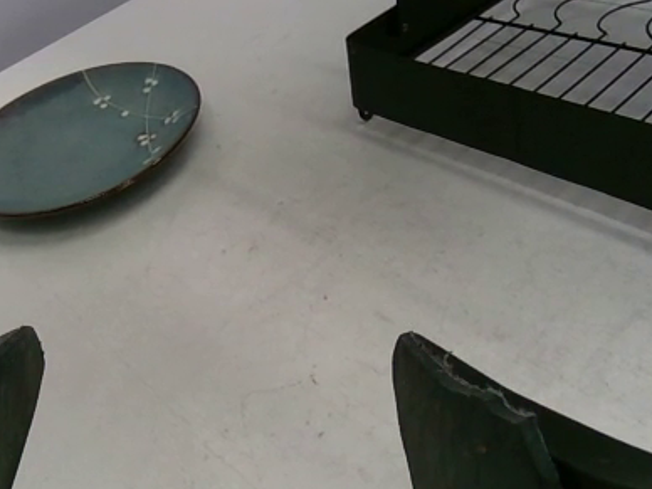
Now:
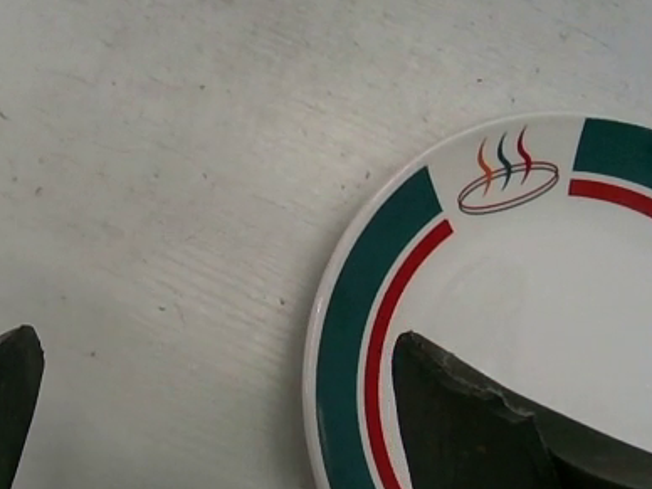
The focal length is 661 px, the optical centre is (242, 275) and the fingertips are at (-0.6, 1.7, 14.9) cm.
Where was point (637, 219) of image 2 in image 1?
out of view
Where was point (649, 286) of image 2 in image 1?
out of view
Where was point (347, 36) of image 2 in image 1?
[599, 377]
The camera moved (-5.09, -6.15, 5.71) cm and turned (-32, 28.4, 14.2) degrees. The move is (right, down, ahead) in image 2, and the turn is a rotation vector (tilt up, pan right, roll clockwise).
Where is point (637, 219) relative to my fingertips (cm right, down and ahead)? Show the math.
Match in image 1: out of view, so can't triangulate
Depth ≈ 24.6 cm
Right of the camera ≈ 14.9 cm
Down from the camera ≈ -2.1 cm
From the fingertips = (right, down, depth) − fingertips = (14.9, -2.1, 24.6) − (-0.6, 1.7, 14.9) = (15.5, -3.8, 9.7) cm
If I closed now, would that point be between the fingertips? no
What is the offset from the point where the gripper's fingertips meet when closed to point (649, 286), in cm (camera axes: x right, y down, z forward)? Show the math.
Match in image 1: out of view, so can't triangulate
Depth ≈ 24.7 cm
Right of the camera ≈ 15.4 cm
Down from the camera ≈ 0.4 cm
From the fingertips = (right, down, depth) − fingertips = (15.4, 0.4, 24.7) − (-0.6, 1.7, 14.9) = (16.0, -1.3, 9.8) cm
If I closed now, would that point be between the fingertips? no
